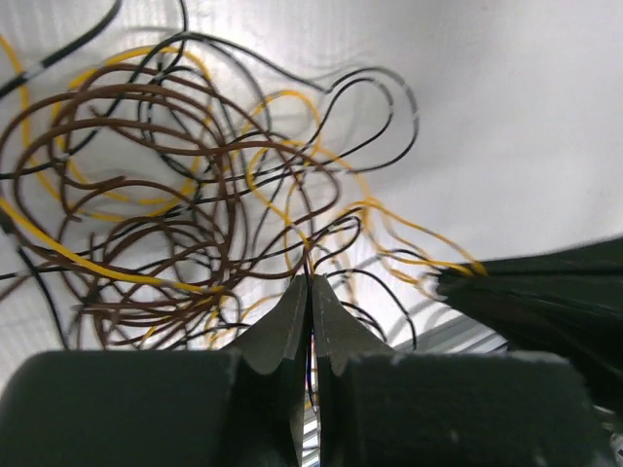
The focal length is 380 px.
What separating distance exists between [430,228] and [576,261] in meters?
0.111

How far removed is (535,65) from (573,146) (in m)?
0.105

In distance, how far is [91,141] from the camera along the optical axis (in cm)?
12.6

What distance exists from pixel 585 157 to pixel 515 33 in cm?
16.8

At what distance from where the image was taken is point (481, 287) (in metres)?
0.149

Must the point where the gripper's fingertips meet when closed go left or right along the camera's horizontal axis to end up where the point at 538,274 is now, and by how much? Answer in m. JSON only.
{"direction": "right", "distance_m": 0.094}

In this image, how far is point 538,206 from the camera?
306 millimetres

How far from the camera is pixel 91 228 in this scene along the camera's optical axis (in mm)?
141

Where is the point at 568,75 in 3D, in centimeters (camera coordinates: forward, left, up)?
(24.1, -17.9, 11.4)

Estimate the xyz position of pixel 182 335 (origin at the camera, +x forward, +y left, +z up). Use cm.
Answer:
(18.3, 5.7, -4.3)

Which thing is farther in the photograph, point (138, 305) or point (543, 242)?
point (543, 242)

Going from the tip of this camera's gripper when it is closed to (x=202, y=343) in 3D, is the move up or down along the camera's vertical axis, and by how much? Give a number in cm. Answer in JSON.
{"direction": "down", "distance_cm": 3.2}

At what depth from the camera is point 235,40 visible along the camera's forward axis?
0.134 metres

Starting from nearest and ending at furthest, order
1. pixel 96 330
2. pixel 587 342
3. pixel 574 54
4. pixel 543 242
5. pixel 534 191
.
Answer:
pixel 587 342 → pixel 96 330 → pixel 574 54 → pixel 534 191 → pixel 543 242

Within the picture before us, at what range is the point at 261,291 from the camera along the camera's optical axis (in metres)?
0.196

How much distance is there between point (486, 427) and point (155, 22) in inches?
5.51

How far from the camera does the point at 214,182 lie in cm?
15.5

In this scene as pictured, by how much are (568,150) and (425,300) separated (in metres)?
0.166

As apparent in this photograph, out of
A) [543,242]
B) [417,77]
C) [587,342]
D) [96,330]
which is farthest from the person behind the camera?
[543,242]

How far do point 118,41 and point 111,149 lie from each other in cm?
3.4

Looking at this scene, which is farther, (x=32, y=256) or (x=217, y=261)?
(x=217, y=261)

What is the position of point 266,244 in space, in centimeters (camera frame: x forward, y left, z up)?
(18.3, 1.7, 0.1)

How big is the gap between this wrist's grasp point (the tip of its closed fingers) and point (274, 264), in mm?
45

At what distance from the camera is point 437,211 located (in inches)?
9.47

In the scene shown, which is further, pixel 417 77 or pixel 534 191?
pixel 534 191

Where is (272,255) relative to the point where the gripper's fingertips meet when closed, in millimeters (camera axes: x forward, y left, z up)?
(38, 12, 13)

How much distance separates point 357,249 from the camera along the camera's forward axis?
21.9cm
